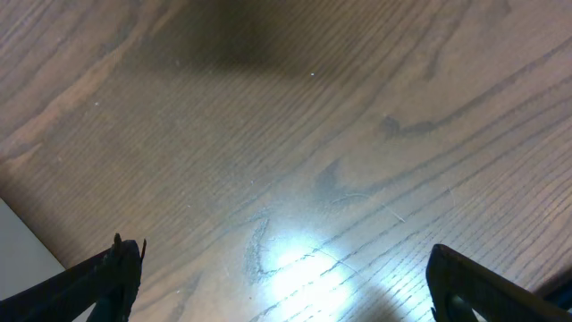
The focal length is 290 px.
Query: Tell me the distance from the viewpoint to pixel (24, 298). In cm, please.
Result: 5.9
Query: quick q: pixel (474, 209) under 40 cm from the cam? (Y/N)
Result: Y.
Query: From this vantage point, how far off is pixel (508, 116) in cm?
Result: 23.5
